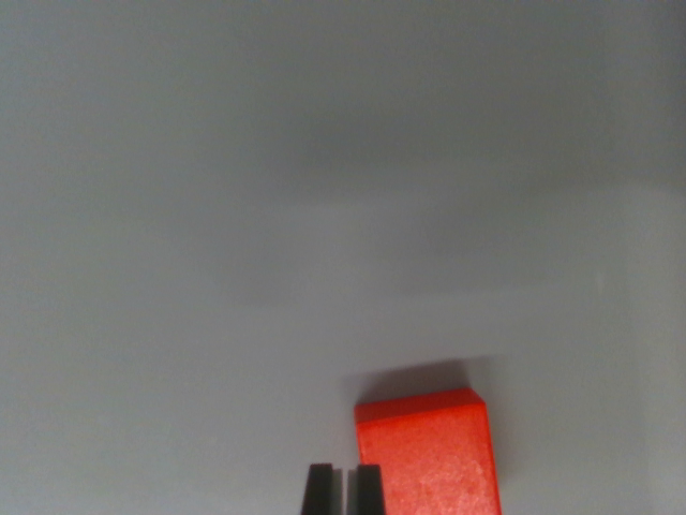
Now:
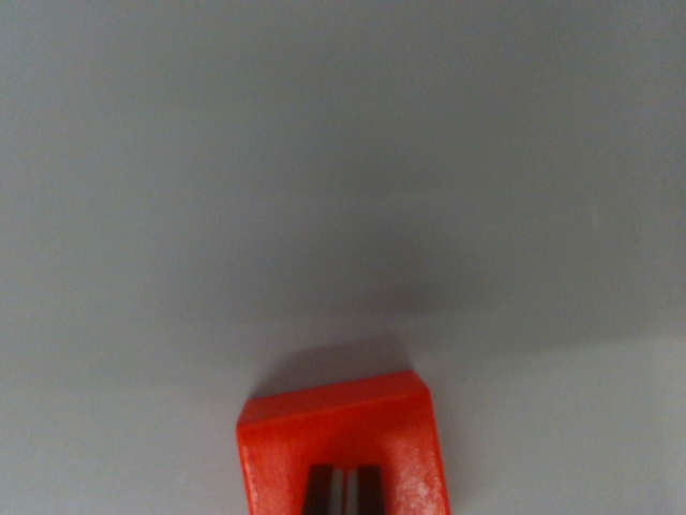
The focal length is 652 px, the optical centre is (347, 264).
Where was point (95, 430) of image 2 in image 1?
[253, 424]
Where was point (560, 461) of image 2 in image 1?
[574, 452]
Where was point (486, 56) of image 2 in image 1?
[525, 169]
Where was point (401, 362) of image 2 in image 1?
[462, 381]
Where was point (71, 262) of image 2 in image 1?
[240, 310]
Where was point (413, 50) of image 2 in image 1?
[474, 166]
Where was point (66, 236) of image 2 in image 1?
[237, 293]
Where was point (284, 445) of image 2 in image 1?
[388, 437]
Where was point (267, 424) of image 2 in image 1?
[376, 423]
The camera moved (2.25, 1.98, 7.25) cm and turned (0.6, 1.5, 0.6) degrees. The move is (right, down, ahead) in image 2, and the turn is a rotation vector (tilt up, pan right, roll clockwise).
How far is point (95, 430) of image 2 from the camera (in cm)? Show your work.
Match in image 1: (253, 424)
Lens distortion: small
With the camera's turn undone = (253, 424) rotated by (-0.6, -1.5, -0.6) degrees = (237, 433)
Disparity in x = 237 - 95 = 142 px
Pixels from centre = 237 - 347 = -110 px
Depth = (focal length * move right - pixels from centre * move ahead) / disparity = (652 * 2.25 - (-110) * 7.25) / 142 = (1467 - (-797.5)) / 142 = 2264.5 / 142 = 15.9 cm
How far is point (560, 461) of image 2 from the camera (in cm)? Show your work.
Match in image 1: (574, 452)
Lens distortion: small
With the camera's turn undone = (574, 452) rotated by (-0.6, -1.5, -0.6) degrees = (558, 455)
Disparity in y = 455 - 461 = -6 px, too small to triangulate
Estimated depth ~ 17.3 cm
